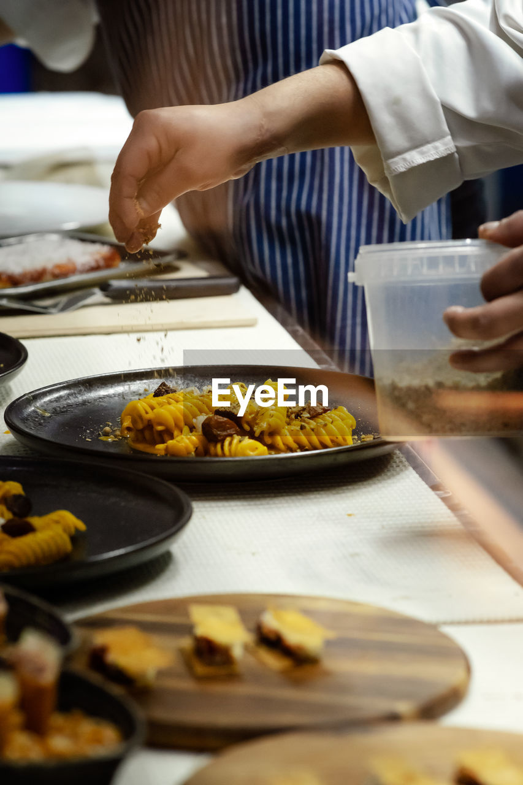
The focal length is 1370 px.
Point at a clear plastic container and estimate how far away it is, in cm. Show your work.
Pixel: (428, 340)
Opposite edges: (407, 243), (452, 436)
Size in the image = √((452 - 407)² + (436 - 243)²) = 198 px
Physical size ≈ 15.2 cm
Distance from the camera = focal length · physical size / size in the image = 1370 · 15.2 / 198 = 105.2 cm
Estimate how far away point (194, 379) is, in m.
1.338
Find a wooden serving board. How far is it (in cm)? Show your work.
Pixel: (295, 695)
Opposite edges: (81, 628), (468, 666)
Size in the image = √((468 - 81)² + (666 - 628)²) = 389 px
Physical size ≈ 23.9 cm
Distance from the camera = focal length · physical size / size in the image = 1370 · 23.9 / 389 = 84.2 cm
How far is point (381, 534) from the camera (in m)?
1.030
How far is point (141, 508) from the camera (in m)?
1.010
